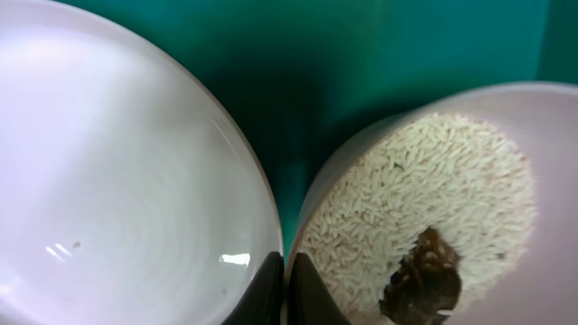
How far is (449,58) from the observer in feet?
0.372

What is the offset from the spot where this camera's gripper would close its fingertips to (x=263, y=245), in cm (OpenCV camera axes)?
(-1.1, 0.4, 4.2)

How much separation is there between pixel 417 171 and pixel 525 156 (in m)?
0.040

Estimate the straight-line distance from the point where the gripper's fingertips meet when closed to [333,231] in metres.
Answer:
0.032

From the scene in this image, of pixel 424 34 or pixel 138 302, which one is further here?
pixel 138 302

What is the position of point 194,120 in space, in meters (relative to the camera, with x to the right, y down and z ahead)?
(-0.038, -0.017, 0.122)

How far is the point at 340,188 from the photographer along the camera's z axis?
0.383 ft

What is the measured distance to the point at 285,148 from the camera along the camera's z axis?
126 mm

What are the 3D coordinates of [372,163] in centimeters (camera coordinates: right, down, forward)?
(3.4, 0.1, 11.5)

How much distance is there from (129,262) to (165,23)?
0.114m

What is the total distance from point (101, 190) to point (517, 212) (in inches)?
7.15

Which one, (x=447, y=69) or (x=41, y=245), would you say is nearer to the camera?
(x=447, y=69)

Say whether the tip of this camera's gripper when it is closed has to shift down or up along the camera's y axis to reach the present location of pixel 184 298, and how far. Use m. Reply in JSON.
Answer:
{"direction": "down", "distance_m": 0.035}

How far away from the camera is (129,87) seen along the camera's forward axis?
11.7 centimetres

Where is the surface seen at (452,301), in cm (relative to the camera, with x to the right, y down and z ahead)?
(7.1, 6.1, 12.5)

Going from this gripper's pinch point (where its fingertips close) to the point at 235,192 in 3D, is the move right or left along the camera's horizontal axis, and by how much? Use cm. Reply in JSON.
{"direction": "left", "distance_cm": 2.2}

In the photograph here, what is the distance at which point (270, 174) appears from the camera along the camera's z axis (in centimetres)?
13.0

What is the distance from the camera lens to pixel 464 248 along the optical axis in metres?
0.125

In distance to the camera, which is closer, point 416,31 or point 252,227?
point 416,31

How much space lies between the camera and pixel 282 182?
130 millimetres

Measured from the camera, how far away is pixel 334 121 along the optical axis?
12.2 cm

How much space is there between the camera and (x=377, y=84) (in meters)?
0.117

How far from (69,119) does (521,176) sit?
18.7 centimetres

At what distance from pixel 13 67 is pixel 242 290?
0.138m
